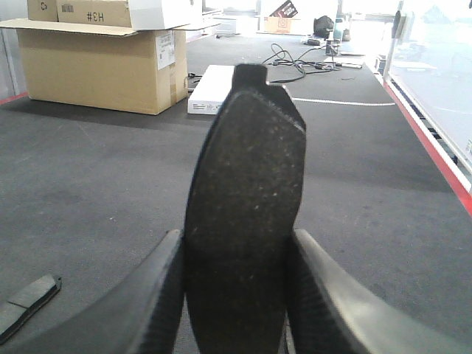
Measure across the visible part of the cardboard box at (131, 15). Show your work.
Actual span ≈ 39.7 cm
Opposite edges: (58, 15), (191, 15)
Span in the image = 191 − 58 = 133 px
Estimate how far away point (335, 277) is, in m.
0.091
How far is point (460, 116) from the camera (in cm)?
87.8
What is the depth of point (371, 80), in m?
1.676
